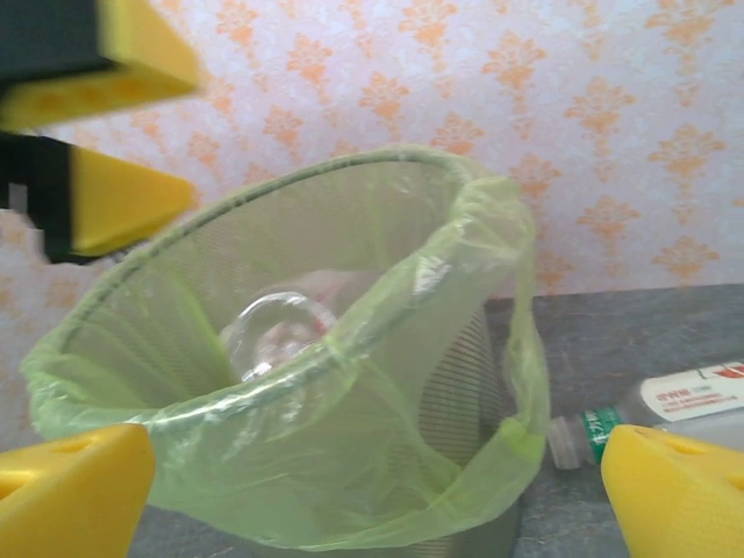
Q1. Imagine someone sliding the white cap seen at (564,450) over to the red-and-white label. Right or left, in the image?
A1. right

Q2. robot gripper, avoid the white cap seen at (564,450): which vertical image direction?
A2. up

